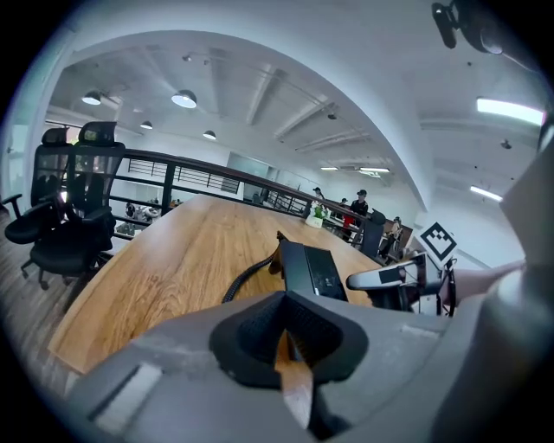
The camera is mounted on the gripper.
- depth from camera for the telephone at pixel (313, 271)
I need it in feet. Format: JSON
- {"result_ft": 0.7}
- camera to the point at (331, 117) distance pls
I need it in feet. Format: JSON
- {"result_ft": 6.8}
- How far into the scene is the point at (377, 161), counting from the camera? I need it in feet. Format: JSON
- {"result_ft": 11.6}
